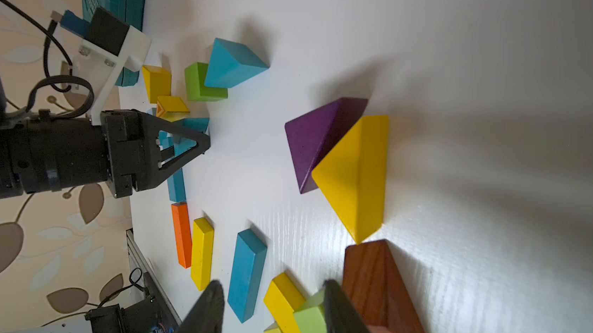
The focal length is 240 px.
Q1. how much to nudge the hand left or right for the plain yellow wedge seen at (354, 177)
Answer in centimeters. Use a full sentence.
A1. In the left-right direction, the plain yellow wedge seen at (354, 177) is displaced from the claw by 4.0 cm right.

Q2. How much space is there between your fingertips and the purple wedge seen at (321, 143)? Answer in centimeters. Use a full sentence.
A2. Measured at the fingertips, my distance to the purple wedge seen at (321, 143) is 7.0 cm.

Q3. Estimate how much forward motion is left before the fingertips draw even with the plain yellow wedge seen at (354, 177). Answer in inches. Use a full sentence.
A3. Along the tool axis, the plain yellow wedge seen at (354, 177) sits beyond the tool tip by 1.4 in.

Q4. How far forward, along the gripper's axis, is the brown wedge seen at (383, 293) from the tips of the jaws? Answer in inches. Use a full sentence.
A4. Projected onto the approach axis, the distance from the fingertips to the brown wedge seen at (383, 293) comes to 0.6 in.

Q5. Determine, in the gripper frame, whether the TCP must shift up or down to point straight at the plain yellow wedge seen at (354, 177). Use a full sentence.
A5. For pointing at the plain yellow wedge seen at (354, 177), the required vertical shift in the end effector's frame is up.

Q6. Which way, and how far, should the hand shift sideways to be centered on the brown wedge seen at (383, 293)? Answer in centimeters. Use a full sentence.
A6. To line the gripper up with the brown wedge seen at (383, 293), it needs to move 5.6 cm right.

